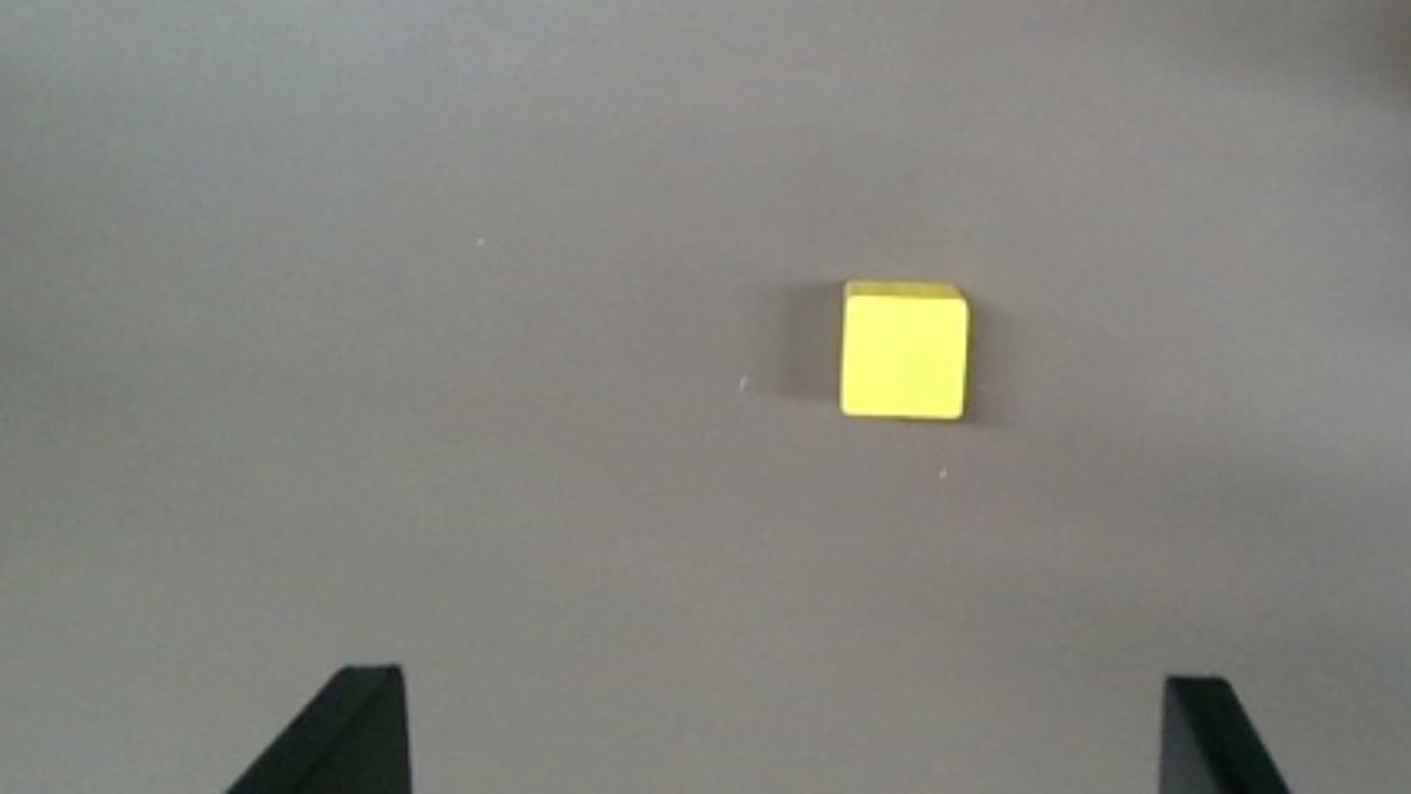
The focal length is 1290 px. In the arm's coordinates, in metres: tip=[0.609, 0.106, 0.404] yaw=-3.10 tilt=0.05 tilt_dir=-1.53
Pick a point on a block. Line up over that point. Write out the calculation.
Block: pixel (908, 327)
Going straight down, the gripper lands at: (847, 333)
Error right in the image ≈ 0.025 m
Error up in the image ≈ 0.002 m
Image right, in the arm's axes = (cos(yaw), sin(yaw)) = (cos(-3.10), sin(-3.10)) = (-0.999, -0.042)
Image up, in the arm's axes = (-sin(yaw), cos(yaw)) = (0.042, -0.999)
Move = error right * image right + error up * image up = 0.025 * (-0.999, -0.042) + 0.002 * (0.042, -0.999) = (-0.025, -0.003) m
Goal = tip + move = (0.609, 0.106) + (-0.025, -0.003) = (0.584, 0.103) m
Distance to move = sqrt((-0.025)^2 + (-0.003)^2) = 0.025 m
Already lined up (within 0.02 m)? 0.025 >= 0.02, so no
